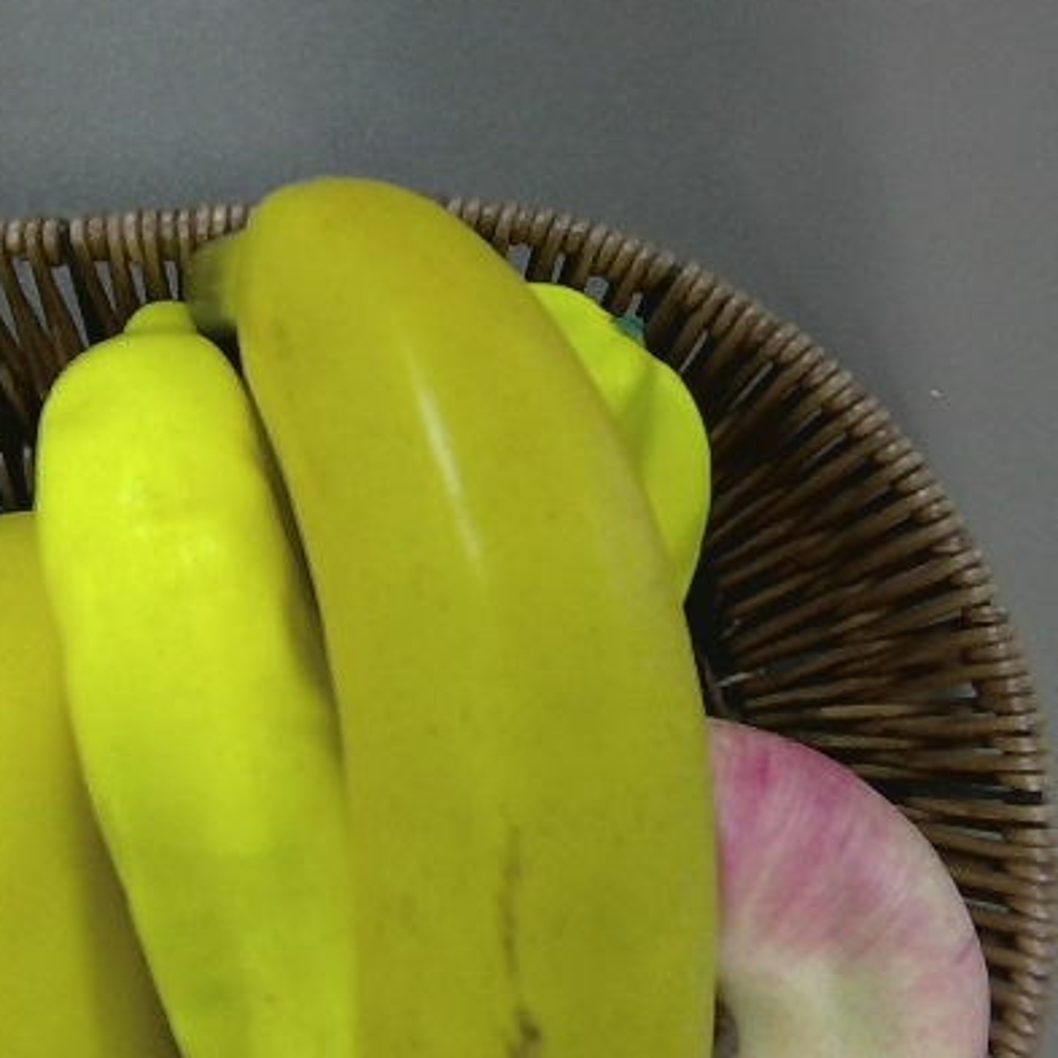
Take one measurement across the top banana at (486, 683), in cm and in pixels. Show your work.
True size ≈ 3.3 cm
Endpoints: (337, 710), (687, 649)
Apparent size = √((687 − 337)² + (710 − 649)²) = 355 px
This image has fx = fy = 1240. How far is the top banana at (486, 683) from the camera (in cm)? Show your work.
Distance = focal length × true size ÷ apparent size = 1240 × 3.3 ÷ 355 = 11.5 cm
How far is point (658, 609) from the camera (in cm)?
11.4
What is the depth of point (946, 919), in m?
0.176
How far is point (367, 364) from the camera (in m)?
0.117
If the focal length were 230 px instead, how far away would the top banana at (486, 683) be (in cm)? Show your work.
Distance = focal length × true size ÷ apparent size = 230 × 3.3 ÷ 355 = 2.1 cm
